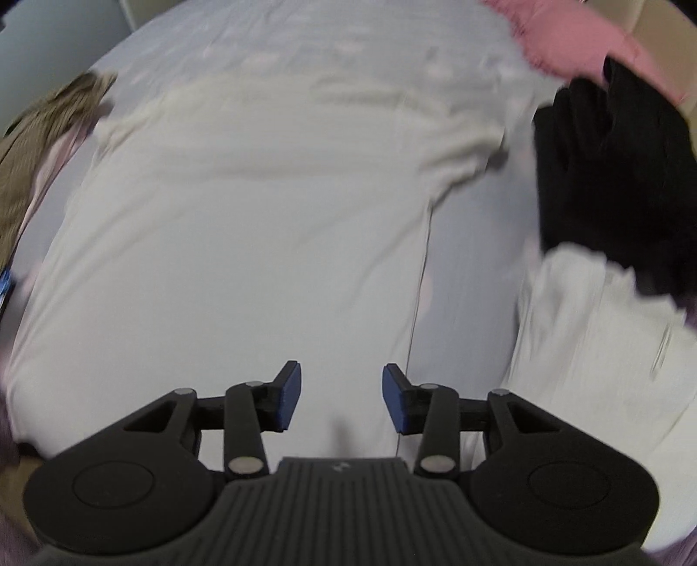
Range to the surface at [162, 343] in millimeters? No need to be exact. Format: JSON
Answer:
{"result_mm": 273}
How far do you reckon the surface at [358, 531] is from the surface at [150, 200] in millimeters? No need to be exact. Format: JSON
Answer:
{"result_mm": 423}
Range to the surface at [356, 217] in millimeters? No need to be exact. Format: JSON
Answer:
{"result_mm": 323}
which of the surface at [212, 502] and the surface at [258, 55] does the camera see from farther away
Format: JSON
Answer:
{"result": "surface at [258, 55]"}
